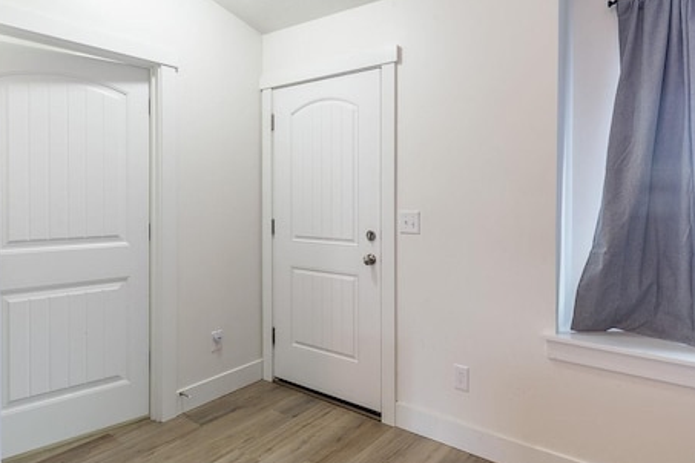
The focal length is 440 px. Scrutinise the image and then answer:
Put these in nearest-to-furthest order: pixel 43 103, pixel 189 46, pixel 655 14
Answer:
1. pixel 655 14
2. pixel 43 103
3. pixel 189 46

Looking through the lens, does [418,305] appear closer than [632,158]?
No

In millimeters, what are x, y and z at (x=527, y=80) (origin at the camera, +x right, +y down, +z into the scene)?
(811, -685, 1915)

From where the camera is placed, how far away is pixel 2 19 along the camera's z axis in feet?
5.99

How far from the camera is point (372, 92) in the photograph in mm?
2395

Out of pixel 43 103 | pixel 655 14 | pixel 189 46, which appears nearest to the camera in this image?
pixel 655 14

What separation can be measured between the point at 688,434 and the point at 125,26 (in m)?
3.08

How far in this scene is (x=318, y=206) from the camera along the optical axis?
2.71 meters

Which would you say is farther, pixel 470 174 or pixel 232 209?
pixel 232 209

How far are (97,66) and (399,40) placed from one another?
1572 millimetres

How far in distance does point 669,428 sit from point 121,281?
2593 mm

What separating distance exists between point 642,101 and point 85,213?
8.68 ft

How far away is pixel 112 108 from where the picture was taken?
2315mm

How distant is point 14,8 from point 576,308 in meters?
2.76

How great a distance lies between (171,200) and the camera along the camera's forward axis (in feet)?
8.11

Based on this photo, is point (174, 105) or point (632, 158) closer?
point (632, 158)

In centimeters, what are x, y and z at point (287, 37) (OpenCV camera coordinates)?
(-38, -125, 276)

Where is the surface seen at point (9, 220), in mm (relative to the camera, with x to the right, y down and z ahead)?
(-1543, -61, 2062)

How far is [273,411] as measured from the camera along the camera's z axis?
2.63m

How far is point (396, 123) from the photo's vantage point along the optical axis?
2325 mm

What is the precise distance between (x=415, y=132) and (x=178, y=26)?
1465mm

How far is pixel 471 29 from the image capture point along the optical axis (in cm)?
205

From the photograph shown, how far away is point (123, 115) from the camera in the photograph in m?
2.35
